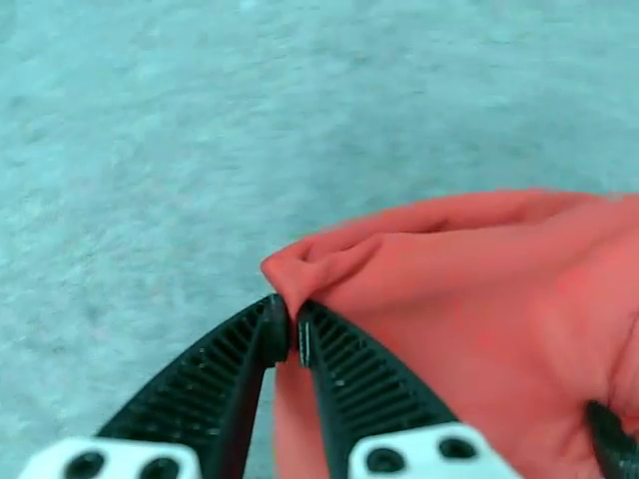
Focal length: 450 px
In this image, the depth of point column 476, row 120 is roughly 32 centimetres.
The z-distance from the camera to point column 117, row 192 is 28 centimetres.
In this image, the depth of point column 134, row 143 is roughly 29 centimetres.
Between point column 486, row 131 and point column 30, row 348, the one that comes first in depth is point column 30, row 348.
From the look of it, point column 215, row 156 is 30 centimetres from the camera.
